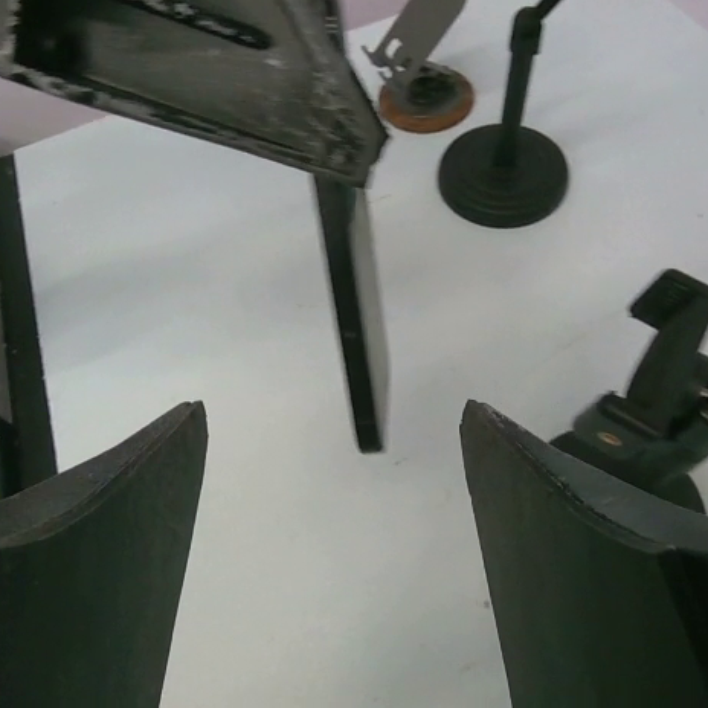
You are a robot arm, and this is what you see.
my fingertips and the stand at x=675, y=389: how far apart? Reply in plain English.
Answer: Right now, the stand at x=675, y=389 is 5.6in from the gripper tips.
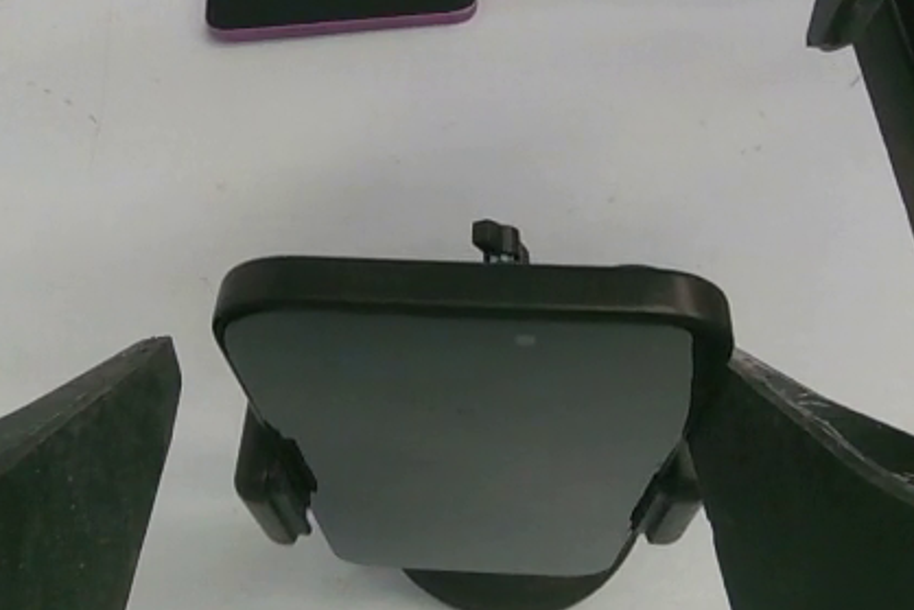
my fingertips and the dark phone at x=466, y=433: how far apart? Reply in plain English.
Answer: Right now, the dark phone at x=466, y=433 is 0.9in from the gripper tips.
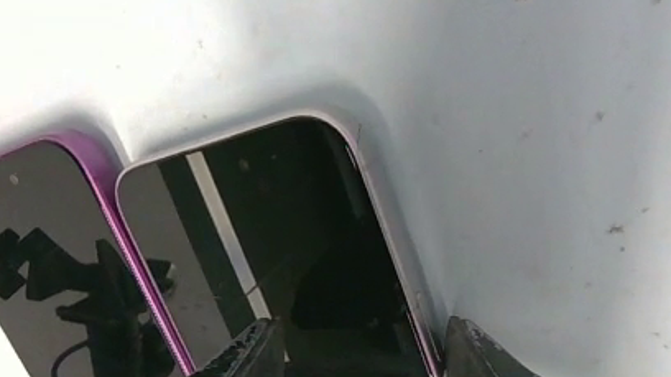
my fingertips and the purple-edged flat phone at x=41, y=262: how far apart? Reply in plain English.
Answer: Right now, the purple-edged flat phone at x=41, y=262 is 3.9in from the gripper tips.
